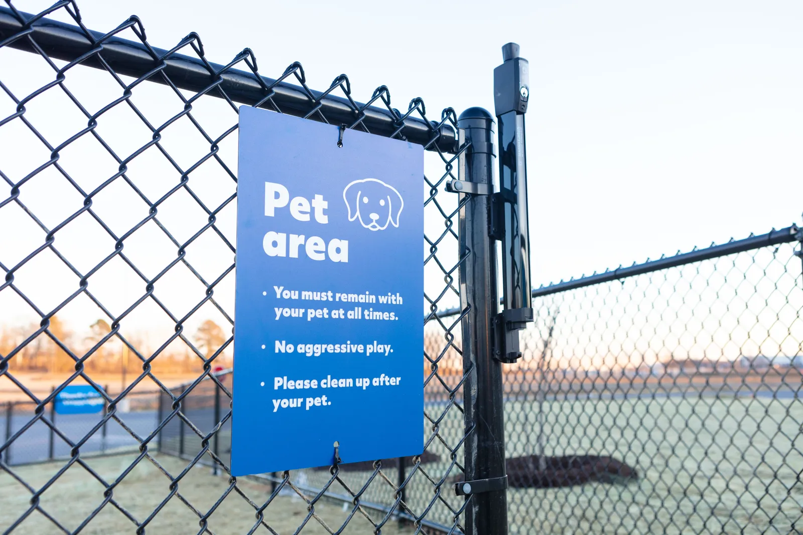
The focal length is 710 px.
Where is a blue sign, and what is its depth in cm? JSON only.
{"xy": [324, 296], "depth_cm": 95.6}
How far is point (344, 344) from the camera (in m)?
0.96
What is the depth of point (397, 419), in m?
1.01
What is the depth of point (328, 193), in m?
0.98
